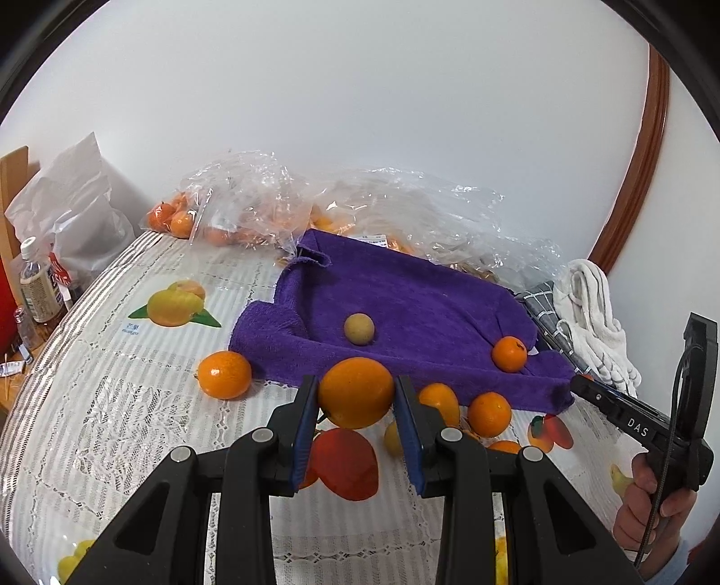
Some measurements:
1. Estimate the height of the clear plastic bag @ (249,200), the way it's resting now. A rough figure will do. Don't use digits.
one hundred millimetres
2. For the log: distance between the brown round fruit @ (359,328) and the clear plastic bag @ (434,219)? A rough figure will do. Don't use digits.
two hundred sixty-nine millimetres
